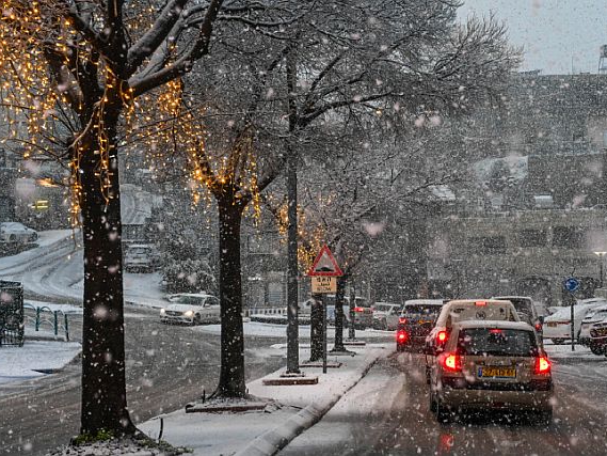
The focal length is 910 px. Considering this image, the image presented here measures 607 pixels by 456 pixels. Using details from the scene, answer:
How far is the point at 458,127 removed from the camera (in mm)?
31808

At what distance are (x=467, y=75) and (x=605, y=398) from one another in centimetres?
638

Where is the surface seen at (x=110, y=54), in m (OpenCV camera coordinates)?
(-2.01, -1.80, 9.43)

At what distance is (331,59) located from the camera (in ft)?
47.6

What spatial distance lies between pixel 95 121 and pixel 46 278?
2113 inches

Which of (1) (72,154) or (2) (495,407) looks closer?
(1) (72,154)

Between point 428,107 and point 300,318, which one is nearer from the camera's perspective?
point 428,107

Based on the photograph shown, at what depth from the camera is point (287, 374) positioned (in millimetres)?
19264

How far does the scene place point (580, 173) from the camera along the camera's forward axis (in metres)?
71.1

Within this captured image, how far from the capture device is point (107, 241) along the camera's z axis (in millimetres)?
9399

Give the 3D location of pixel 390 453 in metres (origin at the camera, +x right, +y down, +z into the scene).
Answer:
(1.02, 2.62, 10.57)

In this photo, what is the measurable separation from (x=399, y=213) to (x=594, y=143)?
5270cm

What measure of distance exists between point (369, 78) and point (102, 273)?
306 inches

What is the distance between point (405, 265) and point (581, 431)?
48576mm

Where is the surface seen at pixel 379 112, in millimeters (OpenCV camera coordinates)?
(1439, -2189, 17277)

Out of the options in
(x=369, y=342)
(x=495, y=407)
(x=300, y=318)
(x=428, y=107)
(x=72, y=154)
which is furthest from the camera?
(x=300, y=318)

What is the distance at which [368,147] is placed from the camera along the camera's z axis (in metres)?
19.6

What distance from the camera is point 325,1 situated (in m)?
11.6

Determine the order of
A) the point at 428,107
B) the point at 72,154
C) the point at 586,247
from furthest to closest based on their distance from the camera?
the point at 586,247 → the point at 428,107 → the point at 72,154

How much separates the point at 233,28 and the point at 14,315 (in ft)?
64.3

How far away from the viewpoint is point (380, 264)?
4103 centimetres

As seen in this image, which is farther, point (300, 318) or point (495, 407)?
point (300, 318)

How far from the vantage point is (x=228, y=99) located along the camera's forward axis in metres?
13.3
